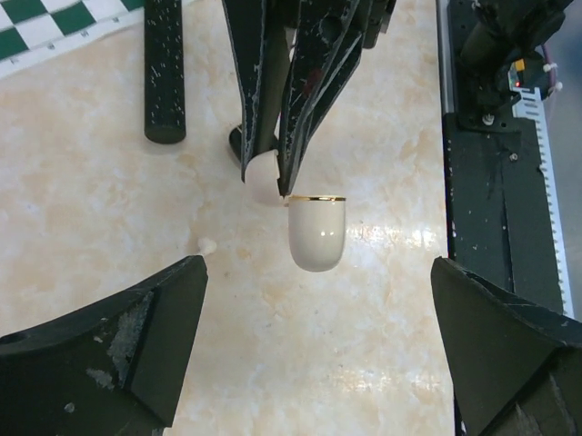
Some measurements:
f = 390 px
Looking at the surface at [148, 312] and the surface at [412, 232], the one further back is the surface at [412, 232].
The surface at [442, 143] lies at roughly 44.2 centimetres from the camera.
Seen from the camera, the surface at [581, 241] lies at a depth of 41.4 centimetres.
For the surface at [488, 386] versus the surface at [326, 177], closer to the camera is the surface at [488, 386].
